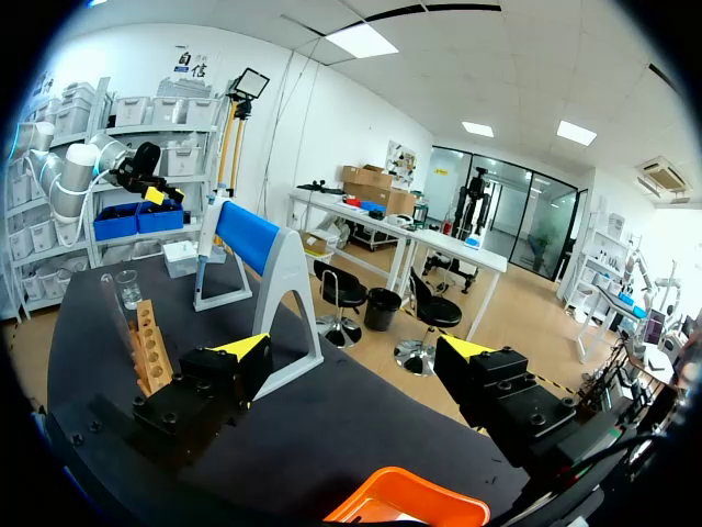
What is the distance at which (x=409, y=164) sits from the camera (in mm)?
4843

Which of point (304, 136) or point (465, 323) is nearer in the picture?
point (465, 323)

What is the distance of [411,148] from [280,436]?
535.8cm

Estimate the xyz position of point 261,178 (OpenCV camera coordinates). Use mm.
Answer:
(-1120, -928, 2488)

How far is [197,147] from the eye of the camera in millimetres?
1326

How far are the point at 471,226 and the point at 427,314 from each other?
1.974 metres

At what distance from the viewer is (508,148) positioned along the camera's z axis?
3.978 m

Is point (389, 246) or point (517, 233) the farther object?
point (517, 233)

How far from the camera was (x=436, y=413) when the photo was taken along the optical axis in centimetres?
32.4

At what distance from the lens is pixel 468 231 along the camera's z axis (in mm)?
2774

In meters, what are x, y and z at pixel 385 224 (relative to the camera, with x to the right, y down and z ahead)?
(0.241, -0.258, 1.851)

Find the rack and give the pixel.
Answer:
(148,346)

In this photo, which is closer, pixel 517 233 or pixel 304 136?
pixel 304 136

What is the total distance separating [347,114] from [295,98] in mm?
967

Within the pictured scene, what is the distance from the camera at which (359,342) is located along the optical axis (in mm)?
1610

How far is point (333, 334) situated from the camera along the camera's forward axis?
5.141 feet

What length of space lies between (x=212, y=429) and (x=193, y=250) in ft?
2.362

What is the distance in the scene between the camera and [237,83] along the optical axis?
116.3cm
